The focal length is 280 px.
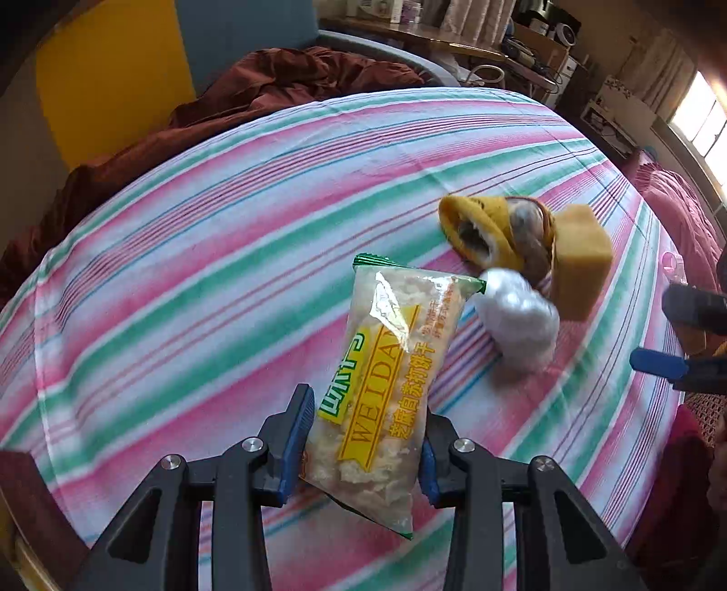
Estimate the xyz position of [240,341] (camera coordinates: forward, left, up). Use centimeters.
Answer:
(13.9, 6.2, -1.3)

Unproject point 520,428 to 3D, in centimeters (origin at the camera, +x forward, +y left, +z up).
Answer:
(13.4, -9.5, -6.5)

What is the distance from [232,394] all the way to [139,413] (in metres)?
0.063

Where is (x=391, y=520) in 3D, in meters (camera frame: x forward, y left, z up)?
(0.079, -0.012, -0.072)

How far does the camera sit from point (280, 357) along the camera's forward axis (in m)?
0.139

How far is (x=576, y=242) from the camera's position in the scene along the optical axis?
12.3 cm

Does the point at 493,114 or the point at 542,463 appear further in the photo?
the point at 493,114

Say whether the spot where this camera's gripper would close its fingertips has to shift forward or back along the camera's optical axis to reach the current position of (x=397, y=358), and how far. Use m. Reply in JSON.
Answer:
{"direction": "back", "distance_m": 0.035}

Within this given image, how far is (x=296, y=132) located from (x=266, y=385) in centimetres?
22.5

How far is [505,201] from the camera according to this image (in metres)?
0.142

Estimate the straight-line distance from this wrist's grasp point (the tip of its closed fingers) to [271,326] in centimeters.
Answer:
5.6

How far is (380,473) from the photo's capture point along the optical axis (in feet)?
0.269

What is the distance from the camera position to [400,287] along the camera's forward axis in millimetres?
105

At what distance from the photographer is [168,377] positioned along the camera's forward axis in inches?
4.96

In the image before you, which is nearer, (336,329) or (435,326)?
(435,326)

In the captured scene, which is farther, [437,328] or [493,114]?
[493,114]

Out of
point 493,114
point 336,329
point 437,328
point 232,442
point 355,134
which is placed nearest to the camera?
point 437,328

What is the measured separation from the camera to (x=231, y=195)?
7.07 inches

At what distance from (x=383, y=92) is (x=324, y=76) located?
0.180m

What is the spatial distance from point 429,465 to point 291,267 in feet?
0.421

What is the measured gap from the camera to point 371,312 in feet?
0.335

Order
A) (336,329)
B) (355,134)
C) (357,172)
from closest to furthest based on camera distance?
(336,329) → (357,172) → (355,134)

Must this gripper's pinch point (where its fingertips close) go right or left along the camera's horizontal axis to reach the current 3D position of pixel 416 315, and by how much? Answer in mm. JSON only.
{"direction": "right", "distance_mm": 22}

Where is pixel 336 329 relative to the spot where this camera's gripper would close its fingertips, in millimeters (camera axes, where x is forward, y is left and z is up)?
(17, 11, 28)

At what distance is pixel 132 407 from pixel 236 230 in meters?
0.130

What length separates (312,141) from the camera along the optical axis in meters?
0.212

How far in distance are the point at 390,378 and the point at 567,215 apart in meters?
0.161
